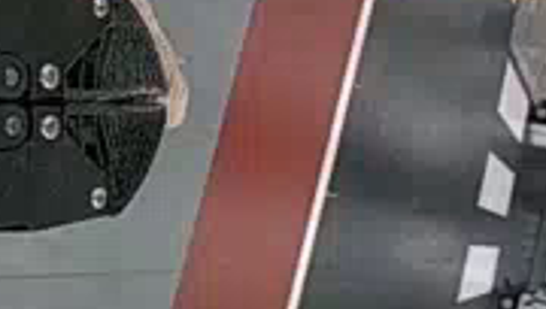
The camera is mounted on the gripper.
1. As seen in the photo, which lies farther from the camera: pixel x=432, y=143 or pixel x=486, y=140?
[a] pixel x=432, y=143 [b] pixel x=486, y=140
b
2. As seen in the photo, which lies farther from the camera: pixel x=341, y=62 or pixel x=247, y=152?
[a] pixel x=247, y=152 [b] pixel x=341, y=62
b
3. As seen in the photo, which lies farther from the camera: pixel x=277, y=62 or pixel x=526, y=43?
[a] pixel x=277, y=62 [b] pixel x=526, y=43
b
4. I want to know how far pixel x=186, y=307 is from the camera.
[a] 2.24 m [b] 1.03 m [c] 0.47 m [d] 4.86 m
a
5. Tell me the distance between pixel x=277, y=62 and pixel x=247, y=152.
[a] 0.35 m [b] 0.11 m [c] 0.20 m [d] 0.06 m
a
